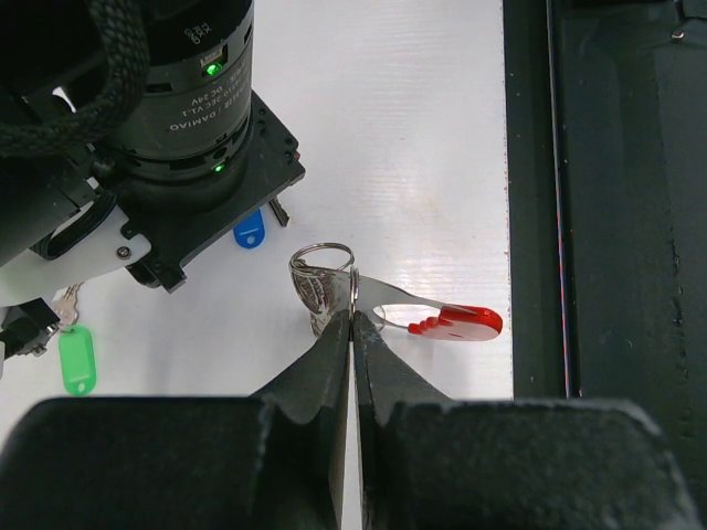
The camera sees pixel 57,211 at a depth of 11.4cm.
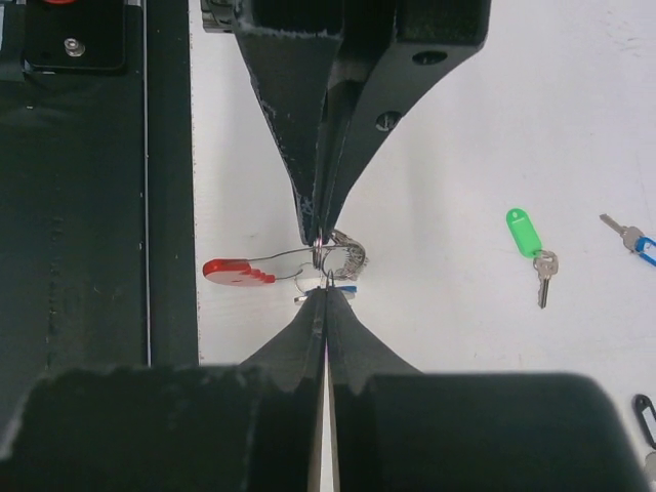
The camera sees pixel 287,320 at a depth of 31.2cm.
